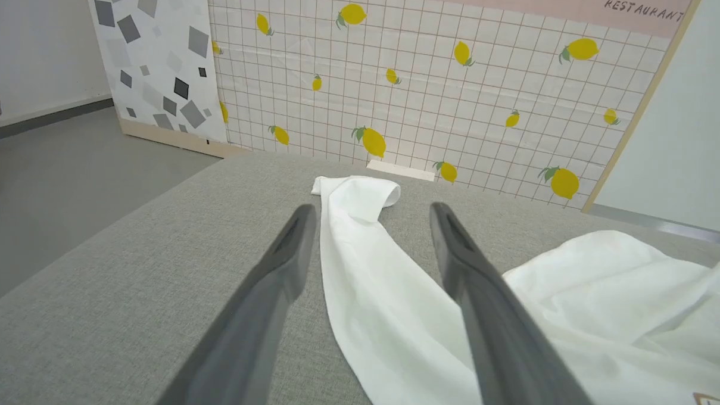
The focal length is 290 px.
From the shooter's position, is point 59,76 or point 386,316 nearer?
point 386,316

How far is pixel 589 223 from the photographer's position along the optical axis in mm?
363

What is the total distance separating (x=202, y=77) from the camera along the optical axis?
1007mm

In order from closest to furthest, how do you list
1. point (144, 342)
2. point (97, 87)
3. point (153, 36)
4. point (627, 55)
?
point (144, 342) → point (627, 55) → point (153, 36) → point (97, 87)

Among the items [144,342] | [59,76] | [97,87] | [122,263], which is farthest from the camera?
[97,87]

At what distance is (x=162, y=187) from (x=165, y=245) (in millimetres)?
890

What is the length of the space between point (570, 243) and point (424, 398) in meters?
0.246

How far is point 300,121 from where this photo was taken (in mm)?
1001

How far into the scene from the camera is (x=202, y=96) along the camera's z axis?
1.046 m

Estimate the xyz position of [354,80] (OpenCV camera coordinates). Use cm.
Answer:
(-1.8, -37.5, 87.9)

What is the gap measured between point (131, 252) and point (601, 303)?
0.412 metres

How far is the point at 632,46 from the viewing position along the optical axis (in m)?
0.656

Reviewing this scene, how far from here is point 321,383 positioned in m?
0.181

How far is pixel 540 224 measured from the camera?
1.140 feet

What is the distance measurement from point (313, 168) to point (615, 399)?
0.387m

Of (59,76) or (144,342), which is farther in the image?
(59,76)

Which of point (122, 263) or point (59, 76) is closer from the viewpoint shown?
point (122, 263)

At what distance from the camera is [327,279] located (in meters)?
0.246

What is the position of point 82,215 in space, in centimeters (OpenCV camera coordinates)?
(-84.2, 3.9, 86.1)

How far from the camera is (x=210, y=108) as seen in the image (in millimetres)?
1065

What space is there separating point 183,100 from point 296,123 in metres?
0.463

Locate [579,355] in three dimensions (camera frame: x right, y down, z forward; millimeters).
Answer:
(150, 105, 198)

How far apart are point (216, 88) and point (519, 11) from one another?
96.1 centimetres
